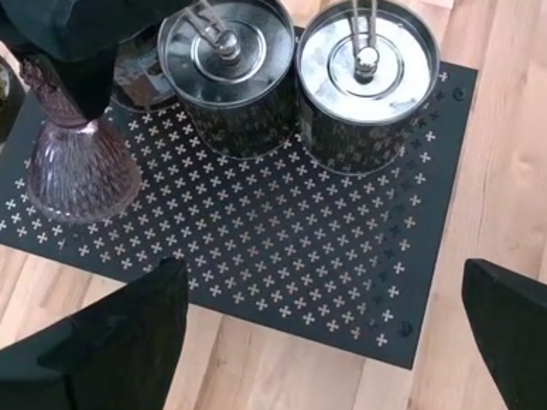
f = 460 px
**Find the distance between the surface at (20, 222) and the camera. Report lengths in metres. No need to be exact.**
Roughly 0.33 m

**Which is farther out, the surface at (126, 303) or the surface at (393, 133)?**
The surface at (393, 133)

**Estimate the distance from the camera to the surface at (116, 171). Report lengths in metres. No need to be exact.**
Roughly 0.26 m

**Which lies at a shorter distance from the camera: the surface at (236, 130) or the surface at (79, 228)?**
The surface at (236, 130)

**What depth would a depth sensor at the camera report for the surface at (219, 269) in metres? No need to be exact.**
Roughly 0.31 m

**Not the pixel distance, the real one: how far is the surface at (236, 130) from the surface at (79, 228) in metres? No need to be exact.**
Roughly 0.14 m

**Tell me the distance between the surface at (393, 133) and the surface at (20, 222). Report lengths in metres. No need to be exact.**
Roughly 0.26 m

